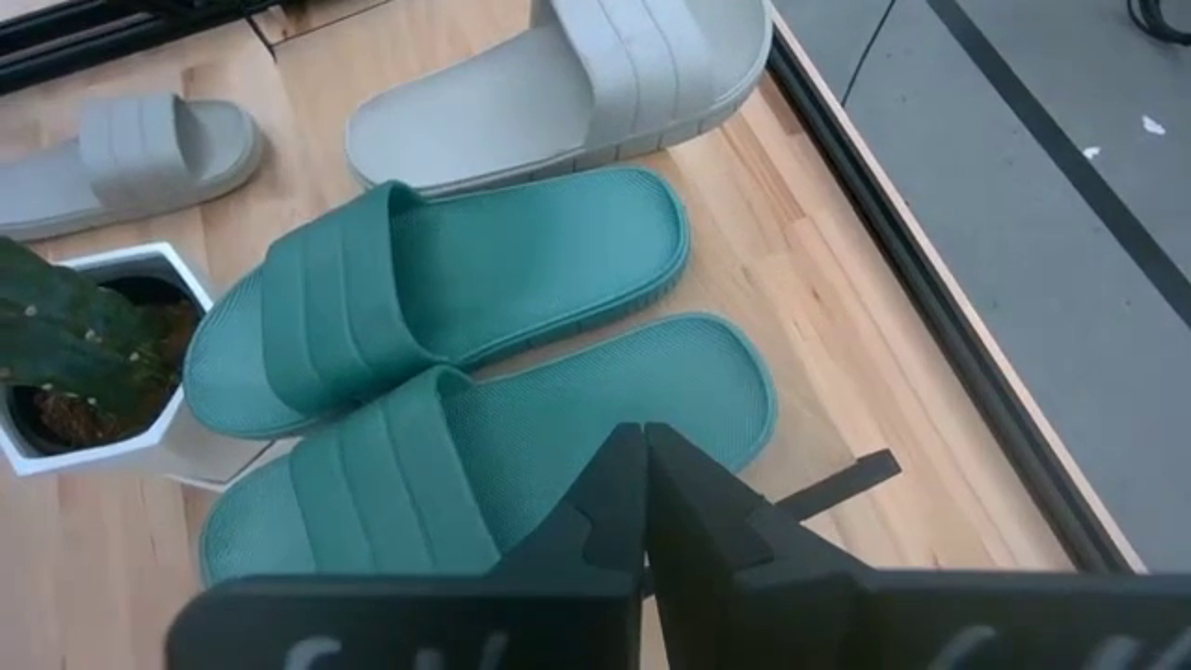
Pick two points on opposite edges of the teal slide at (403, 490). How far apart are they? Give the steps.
Actual span ~ 25.9 cm
Opposite edges: (203, 571), (754, 351)
Span in the image = sqrt((754 - 203)**2 + (571 - 351)**2) = 593 px
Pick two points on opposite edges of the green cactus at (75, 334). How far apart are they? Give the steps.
Actual span ~ 5.8 cm
Opposite edges: (48, 389), (99, 288)
Span in the image = sqrt((99 - 48)**2 + (389 - 288)**2) = 113 px
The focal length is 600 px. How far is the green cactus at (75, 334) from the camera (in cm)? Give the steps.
Distance from the camera = focal length * actual span / span in the image = 600 * 5.8 / 113 = 30.8 cm
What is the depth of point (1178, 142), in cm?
147.8
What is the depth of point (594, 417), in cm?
27.2
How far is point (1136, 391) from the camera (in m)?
1.282
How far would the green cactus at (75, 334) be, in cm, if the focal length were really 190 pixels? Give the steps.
Distance from the camera = focal length * actual span / span in the image = 190 * 5.8 / 113 = 9.8 cm
